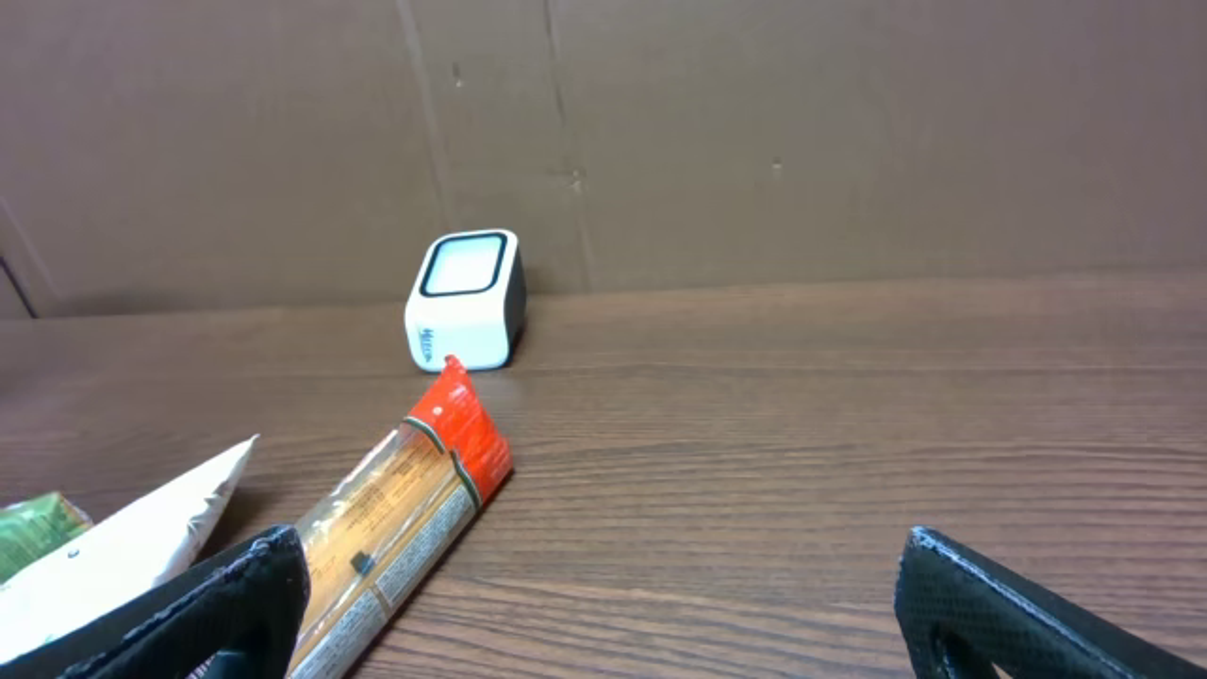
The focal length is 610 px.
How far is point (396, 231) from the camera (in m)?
0.688
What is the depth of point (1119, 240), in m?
0.532
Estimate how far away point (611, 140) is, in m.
0.591
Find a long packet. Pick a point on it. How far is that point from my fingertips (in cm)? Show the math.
Where the fingertips would meet: pixel (596, 561), depth ≈ 9.5 cm
Long packet: pixel (380, 529), depth ≈ 29.7 cm
Forward = object depth - fingertip depth = 29.7 - 9.5 = 20.2 cm
Right of the fingertips ≈ -10.6 cm
Down from the fingertips ≈ 5.9 cm
Total distance = sqrt(forward^2 + right^2 + down^2) = sqrt(20.2^2 + (-10.6)^2 + 5.9^2) = 23.6 cm
